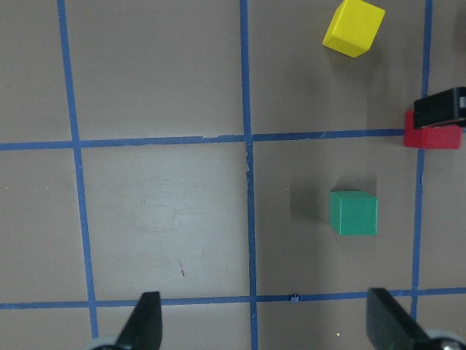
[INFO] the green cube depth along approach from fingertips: 27.3 centimetres.
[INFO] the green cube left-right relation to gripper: Right.
